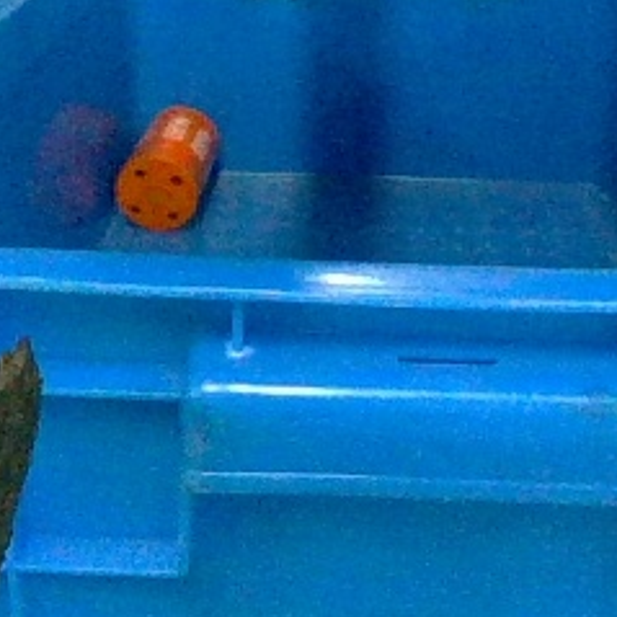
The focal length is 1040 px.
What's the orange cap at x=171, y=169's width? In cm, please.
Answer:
4.4 centimeters.
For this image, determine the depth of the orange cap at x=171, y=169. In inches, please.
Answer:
21.6 inches.
